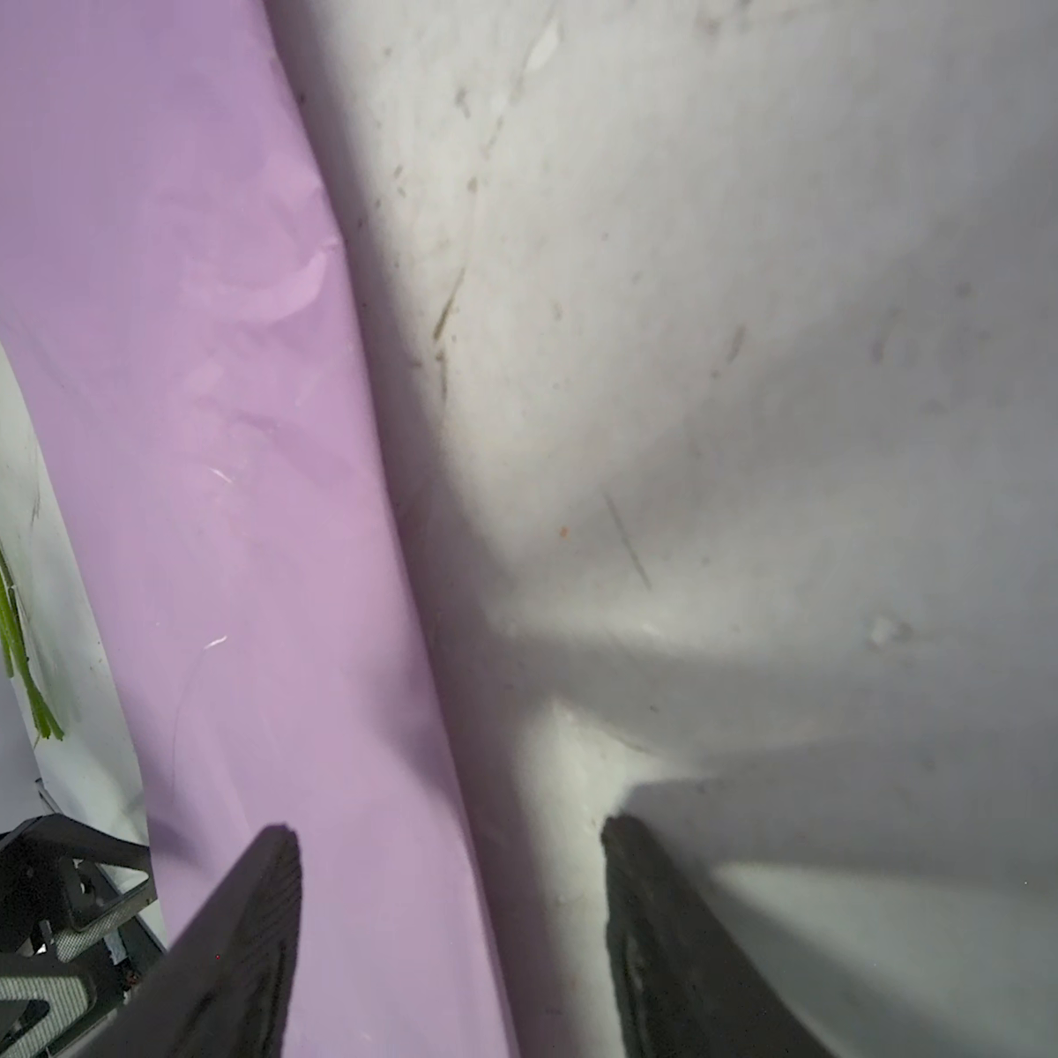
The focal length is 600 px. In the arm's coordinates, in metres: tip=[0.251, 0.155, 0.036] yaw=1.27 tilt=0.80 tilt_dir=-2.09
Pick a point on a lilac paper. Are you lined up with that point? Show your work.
Lilac paper: at (147, 233)
Spot straight below the gripper: (520, 780)
Error right in the picture: about -0.095 m
Error up in the picture: about 0.092 m
Picture right, in the arm's axes = (cos(yaw), sin(yaw)) = (cos(1.27), sin(1.27)) = (0.296, 0.955)
Picture up, in the arm's axes = (-sin(yaw), cos(yaw)) = (-0.955, 0.296)
Move = error right * picture right + error up * picture up = -0.095 * (0.296, 0.955) + 0.092 * (-0.955, 0.296) = (-0.116, -0.063) m
New position = tip + move = (0.251, 0.155) + (-0.116, -0.063) = (0.135, 0.092) m
Length of the move = sqrt((-0.116)^2 + (-0.063)^2) = 0.132 m
Lined up (within 0.02 m)? 0.132 >= 0.02, so no
